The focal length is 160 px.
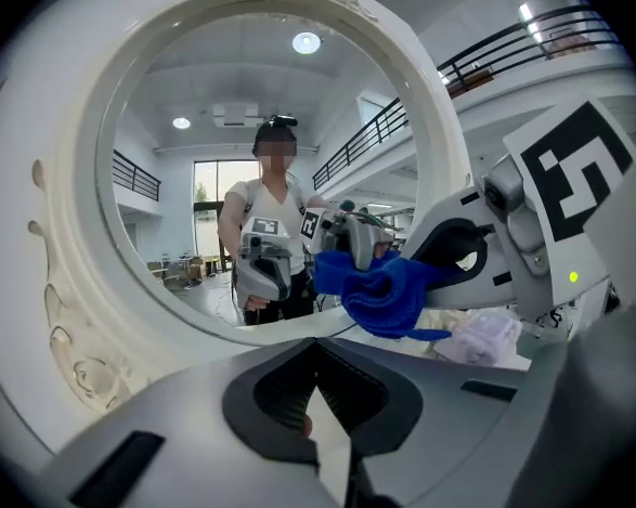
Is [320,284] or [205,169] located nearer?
[320,284]

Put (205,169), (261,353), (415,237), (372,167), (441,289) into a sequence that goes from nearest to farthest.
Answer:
(261,353) < (441,289) < (415,237) < (372,167) < (205,169)

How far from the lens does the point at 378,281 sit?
0.110 m

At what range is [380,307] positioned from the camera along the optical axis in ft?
0.354

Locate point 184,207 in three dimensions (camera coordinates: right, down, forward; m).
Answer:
(-4.672, -1.678, 4.679)

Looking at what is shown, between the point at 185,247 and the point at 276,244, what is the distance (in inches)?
251.57

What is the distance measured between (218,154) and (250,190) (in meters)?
6.627

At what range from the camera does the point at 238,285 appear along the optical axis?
0.238m

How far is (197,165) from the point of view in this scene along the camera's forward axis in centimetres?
484.1

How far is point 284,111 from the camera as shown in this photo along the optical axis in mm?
4071

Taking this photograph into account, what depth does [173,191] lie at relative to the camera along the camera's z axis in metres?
4.401

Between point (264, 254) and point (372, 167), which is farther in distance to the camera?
point (372, 167)

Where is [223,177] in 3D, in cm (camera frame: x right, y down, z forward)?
(-355.5, -295.4, 536.8)

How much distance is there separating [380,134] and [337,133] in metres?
2.076

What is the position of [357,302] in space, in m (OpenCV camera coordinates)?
(0.030, 0.037, 0.119)

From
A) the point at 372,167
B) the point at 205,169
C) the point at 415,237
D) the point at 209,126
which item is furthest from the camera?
the point at 205,169

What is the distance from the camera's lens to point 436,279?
127 millimetres

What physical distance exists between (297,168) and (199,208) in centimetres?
401.2

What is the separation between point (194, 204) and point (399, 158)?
21.156ft

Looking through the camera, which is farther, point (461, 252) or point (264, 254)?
point (264, 254)

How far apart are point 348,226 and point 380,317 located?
0.533 feet

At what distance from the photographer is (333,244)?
282 mm

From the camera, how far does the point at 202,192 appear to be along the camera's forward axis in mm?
5087
